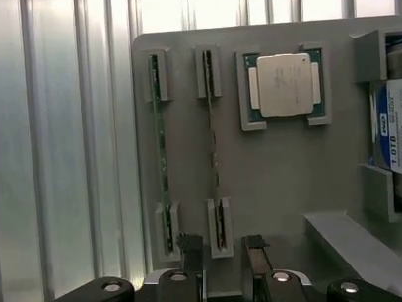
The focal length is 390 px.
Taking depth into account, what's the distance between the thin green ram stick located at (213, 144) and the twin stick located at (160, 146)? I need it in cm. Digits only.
4.0
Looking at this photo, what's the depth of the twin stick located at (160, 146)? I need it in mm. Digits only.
262
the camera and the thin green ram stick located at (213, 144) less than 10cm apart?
No.
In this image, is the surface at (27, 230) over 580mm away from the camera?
No.
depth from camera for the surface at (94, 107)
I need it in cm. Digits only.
28.9
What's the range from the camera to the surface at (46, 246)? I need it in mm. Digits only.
300
